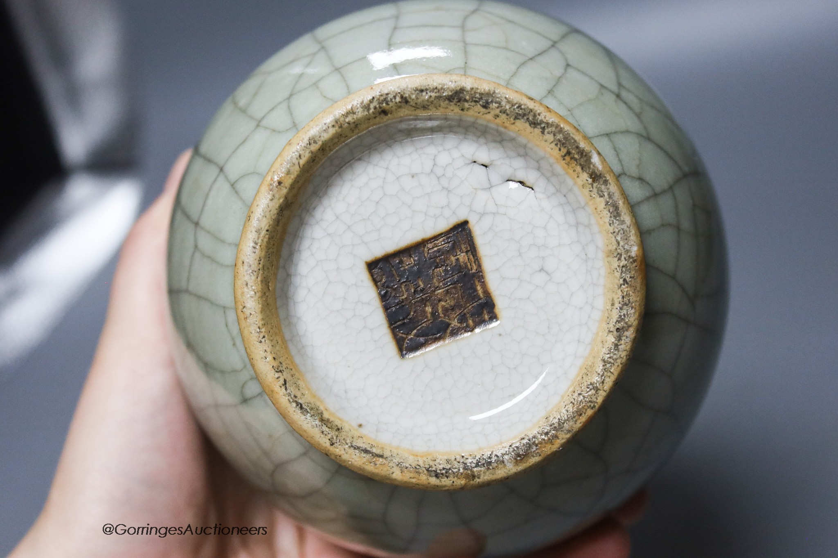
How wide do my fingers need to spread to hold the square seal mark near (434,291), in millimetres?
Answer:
I'd put it at 26 millimetres.
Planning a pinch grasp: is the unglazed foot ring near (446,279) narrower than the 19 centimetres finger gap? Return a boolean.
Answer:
True
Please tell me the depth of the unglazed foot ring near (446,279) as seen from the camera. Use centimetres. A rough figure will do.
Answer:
The depth is 24 centimetres.
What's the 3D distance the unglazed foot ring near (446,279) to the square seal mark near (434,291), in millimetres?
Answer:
Around 4 millimetres.
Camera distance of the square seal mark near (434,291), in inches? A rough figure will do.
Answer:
It's 10 inches away.
